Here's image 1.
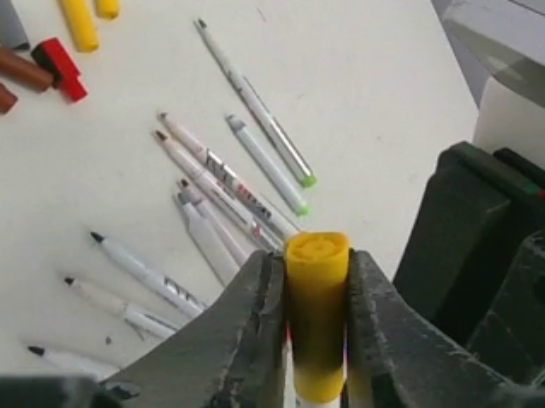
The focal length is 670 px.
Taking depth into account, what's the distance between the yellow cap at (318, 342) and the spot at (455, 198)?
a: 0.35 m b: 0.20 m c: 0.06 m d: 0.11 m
c

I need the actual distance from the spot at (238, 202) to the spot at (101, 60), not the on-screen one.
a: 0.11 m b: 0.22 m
a

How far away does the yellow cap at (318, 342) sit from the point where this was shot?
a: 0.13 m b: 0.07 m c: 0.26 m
a

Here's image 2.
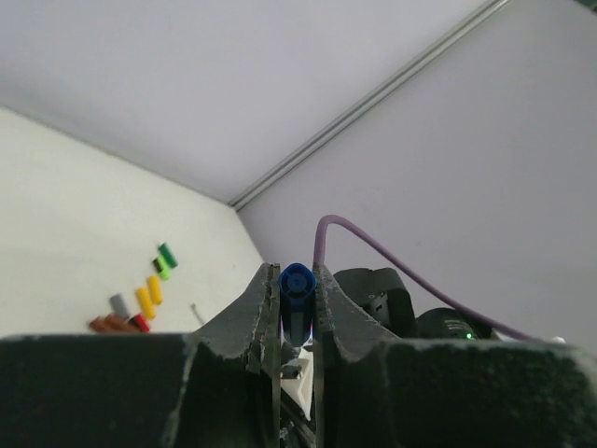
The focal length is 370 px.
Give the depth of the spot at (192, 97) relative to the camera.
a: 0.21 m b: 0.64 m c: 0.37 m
b

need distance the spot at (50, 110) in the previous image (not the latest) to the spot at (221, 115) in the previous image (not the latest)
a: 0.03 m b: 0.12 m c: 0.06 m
b

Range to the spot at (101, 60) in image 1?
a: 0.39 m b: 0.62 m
a

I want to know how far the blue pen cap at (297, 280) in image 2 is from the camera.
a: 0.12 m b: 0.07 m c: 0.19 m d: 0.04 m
a

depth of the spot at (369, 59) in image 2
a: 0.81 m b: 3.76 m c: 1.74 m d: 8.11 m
a

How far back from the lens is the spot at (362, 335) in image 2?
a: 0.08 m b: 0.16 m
a

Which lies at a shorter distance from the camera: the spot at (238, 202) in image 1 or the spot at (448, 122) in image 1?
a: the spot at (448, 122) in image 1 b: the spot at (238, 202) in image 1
b

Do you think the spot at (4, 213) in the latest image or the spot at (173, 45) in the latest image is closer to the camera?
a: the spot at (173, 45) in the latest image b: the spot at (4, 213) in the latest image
b

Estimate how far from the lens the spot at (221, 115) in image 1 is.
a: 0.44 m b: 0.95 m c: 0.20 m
a

